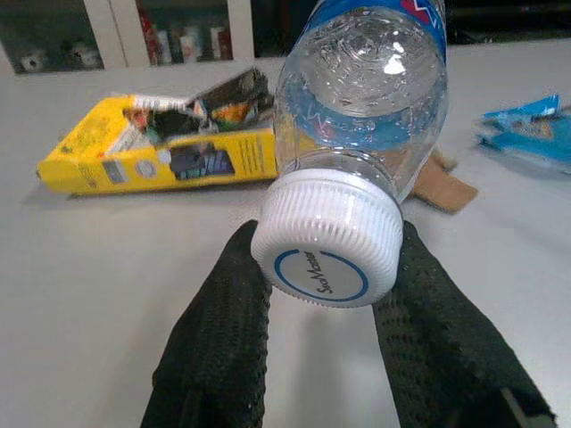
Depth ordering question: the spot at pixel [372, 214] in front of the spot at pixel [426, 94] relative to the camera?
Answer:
Yes.
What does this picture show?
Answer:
A gripper with two dark fingers is at a clear plastic bottle with a white cap, above a pale tabletop with a yellow box, a piece of brown material and a blue wrapper on it.
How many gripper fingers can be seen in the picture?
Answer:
Two gripper fingers can be seen.
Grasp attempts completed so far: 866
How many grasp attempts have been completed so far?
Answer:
866 grasp attempts have been completed so far.
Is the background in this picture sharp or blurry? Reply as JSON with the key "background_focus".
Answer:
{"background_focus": "blurry"}
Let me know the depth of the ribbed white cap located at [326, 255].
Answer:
~2.6 inches.
